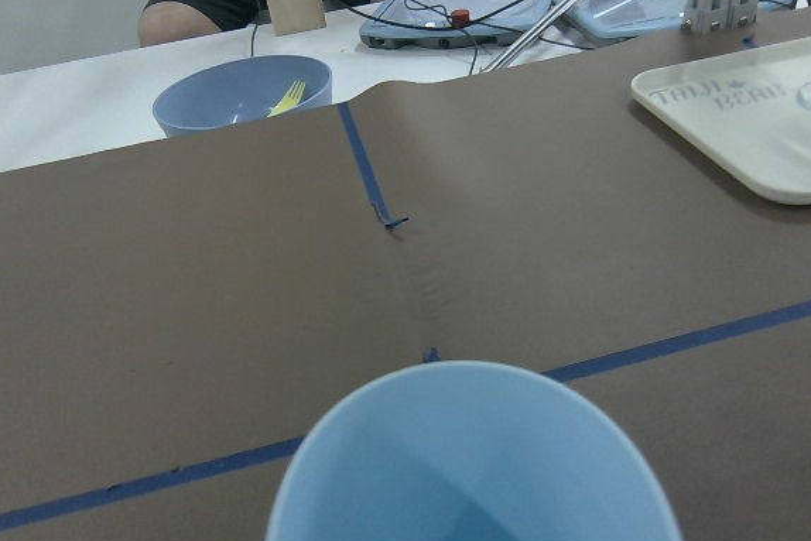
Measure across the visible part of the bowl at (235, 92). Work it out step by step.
Actual size ~ 19.7 cm
Opposite edges: (152, 110), (329, 72)
Size in pixels = sqrt((329 - 152)**2 + (110 - 72)**2) = 181 px
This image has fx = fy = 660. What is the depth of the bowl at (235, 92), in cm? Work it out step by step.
Depth = focal length * actual size / size in pixels = 660 * 19.7 / 181 = 71.8 cm
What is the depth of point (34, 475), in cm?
32.6
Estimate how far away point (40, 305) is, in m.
0.439
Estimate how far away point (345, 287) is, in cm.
41.6
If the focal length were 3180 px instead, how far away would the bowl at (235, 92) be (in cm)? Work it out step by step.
Depth = focal length * actual size / size in pixels = 3180 * 19.7 / 181 = 346.1 cm
